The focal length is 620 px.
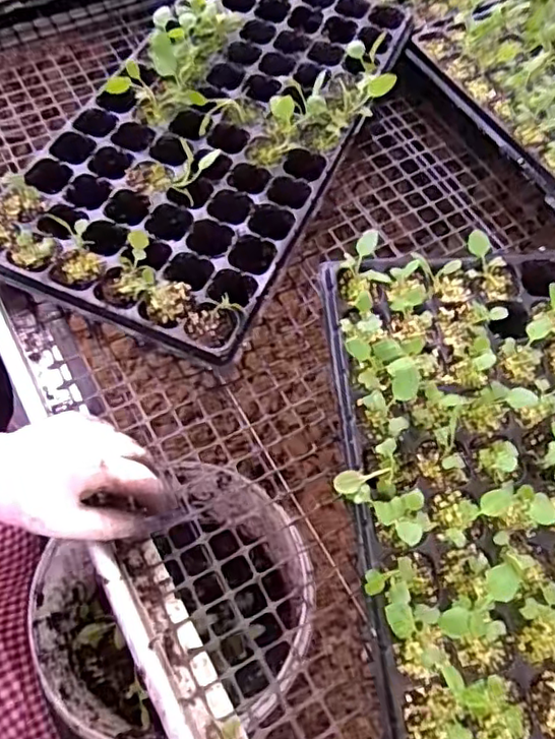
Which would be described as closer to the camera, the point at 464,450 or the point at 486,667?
the point at 486,667

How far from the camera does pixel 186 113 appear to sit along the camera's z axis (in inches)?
24.91

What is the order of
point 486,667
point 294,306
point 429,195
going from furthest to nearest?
point 429,195 > point 294,306 > point 486,667

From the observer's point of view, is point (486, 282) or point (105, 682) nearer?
point (486, 282)

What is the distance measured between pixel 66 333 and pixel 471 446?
0.36 m

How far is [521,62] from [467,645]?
2.047 feet

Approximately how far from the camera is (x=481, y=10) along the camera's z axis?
2.411ft

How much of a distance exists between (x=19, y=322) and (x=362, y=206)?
1.166 ft

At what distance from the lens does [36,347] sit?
0.54 meters

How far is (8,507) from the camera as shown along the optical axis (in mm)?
400

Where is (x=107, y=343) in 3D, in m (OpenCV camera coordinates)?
(-0.152, -0.023, 0.561)

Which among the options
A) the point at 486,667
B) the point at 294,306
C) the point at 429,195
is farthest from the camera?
the point at 429,195

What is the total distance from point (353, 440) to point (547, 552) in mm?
163

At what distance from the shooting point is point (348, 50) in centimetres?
67.4

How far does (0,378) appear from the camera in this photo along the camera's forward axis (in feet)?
1.85

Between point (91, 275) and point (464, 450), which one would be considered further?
point (91, 275)

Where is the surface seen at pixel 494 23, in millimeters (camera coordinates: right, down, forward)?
(253, -400, 716)

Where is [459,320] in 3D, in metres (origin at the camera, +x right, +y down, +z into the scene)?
(0.163, -0.043, 0.544)

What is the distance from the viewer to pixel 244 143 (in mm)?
626

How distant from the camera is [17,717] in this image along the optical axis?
1.956 ft

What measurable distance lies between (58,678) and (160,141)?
1.686ft

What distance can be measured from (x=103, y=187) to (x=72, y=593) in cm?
41.0

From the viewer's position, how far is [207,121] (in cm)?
63.4
